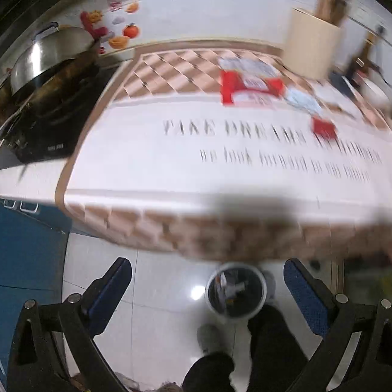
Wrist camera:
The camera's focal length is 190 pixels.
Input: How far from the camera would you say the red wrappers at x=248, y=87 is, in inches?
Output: approx. 14.7in
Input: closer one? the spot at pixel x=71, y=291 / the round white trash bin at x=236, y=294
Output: the round white trash bin at x=236, y=294
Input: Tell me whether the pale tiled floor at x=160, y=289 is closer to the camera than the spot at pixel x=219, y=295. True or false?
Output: false
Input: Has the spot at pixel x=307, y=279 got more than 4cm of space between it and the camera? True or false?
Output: true
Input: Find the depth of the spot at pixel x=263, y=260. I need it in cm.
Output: approx. 49.4cm
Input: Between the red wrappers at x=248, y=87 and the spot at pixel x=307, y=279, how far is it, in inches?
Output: approx. 16.7in
